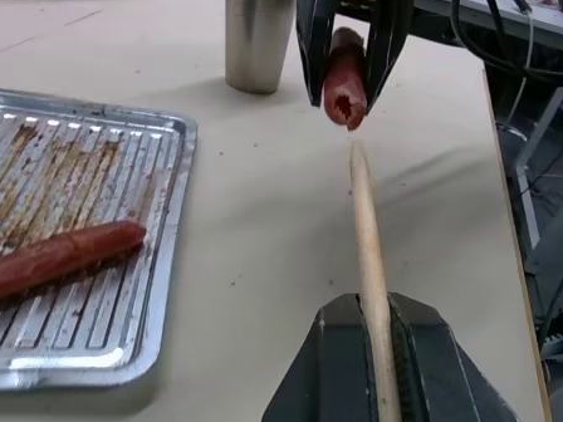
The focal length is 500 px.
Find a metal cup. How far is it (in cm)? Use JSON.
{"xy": [260, 33], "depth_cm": 38.3}
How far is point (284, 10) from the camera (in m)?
0.377
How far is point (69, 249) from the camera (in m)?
0.215
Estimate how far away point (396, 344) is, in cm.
8.0
